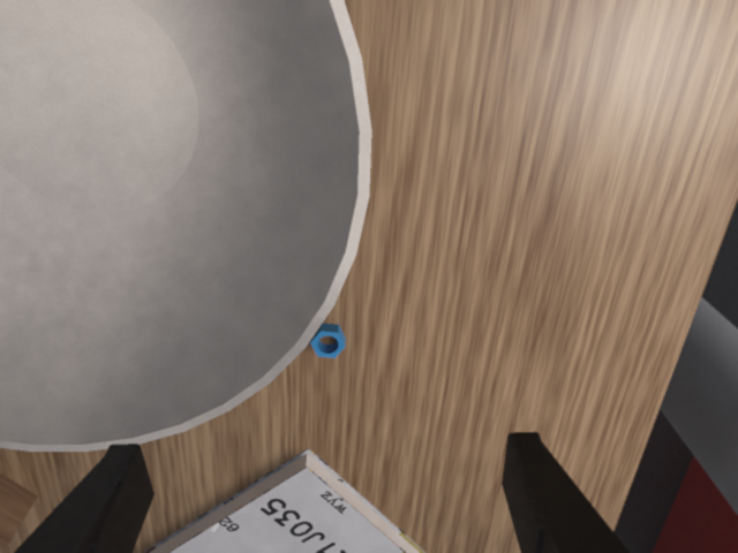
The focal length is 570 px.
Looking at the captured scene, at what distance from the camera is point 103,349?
206mm

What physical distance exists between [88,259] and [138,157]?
0.045 metres

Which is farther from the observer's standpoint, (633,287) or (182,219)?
(633,287)

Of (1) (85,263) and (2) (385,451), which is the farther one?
(2) (385,451)

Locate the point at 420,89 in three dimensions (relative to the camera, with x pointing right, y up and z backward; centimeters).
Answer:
(1.8, 6.6, -20.1)

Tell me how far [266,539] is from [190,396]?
0.438 feet

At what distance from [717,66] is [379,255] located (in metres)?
0.137

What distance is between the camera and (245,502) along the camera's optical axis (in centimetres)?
27.8

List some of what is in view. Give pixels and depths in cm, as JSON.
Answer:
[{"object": "nut", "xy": [329, 348], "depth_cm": 24.5}, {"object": "bowl", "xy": [168, 207], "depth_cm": 21.2}]

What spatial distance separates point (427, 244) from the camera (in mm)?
228

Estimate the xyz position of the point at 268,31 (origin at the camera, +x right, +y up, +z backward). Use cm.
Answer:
(-3.0, 7.3, -17.1)

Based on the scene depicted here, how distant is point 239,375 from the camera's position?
18.1 centimetres

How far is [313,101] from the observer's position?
0.170m

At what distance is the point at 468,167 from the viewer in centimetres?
21.4

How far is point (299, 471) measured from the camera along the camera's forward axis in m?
0.265

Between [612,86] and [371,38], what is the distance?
0.087 meters

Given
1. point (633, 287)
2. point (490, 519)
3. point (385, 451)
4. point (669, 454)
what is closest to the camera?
point (633, 287)

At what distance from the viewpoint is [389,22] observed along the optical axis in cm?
19.1
